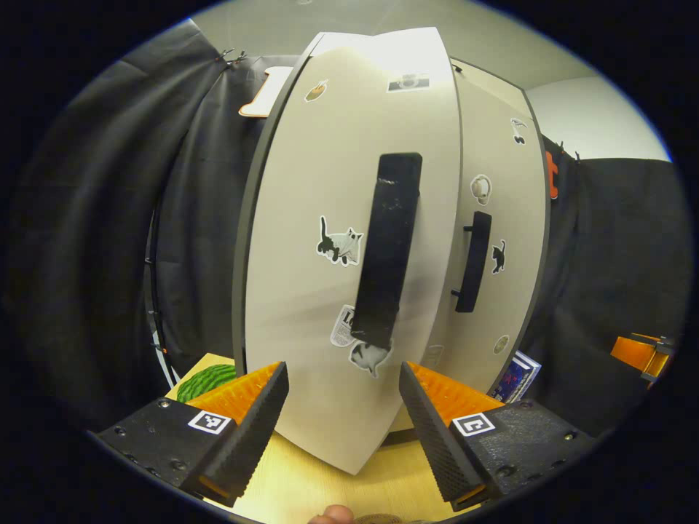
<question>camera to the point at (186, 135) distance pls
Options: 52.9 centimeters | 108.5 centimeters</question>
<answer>52.9 centimeters</answer>
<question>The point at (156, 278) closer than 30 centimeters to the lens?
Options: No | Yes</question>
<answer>No</answer>
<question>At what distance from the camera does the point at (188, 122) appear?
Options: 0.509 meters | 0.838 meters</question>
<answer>0.509 meters</answer>
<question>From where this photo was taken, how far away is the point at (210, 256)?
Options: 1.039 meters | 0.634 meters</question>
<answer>0.634 meters</answer>
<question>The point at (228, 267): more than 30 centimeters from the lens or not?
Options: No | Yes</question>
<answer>Yes</answer>
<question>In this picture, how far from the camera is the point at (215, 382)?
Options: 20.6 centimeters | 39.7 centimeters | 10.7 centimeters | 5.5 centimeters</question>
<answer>39.7 centimeters</answer>
